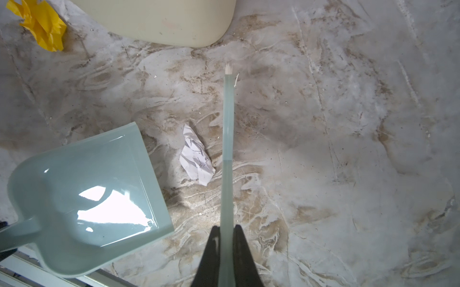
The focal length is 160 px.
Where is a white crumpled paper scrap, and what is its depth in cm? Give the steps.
Position in the image: (196, 157)
Edges: (183, 135), (206, 185)
Span in the image = √((206 − 183)² + (185 − 135)²) = 55 px
Physical span ≈ 7.2 cm
Distance = focal length × physical span / span in the image = 160 × 7.2 / 55 = 20.9 cm
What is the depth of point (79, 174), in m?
0.172
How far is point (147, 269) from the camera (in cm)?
23.0
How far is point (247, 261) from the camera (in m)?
0.067
